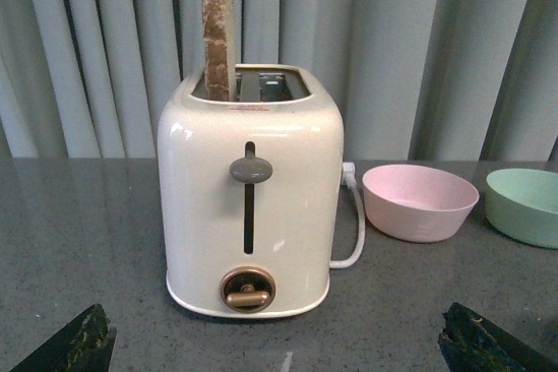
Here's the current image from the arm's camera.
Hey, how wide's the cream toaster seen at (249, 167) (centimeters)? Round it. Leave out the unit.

12

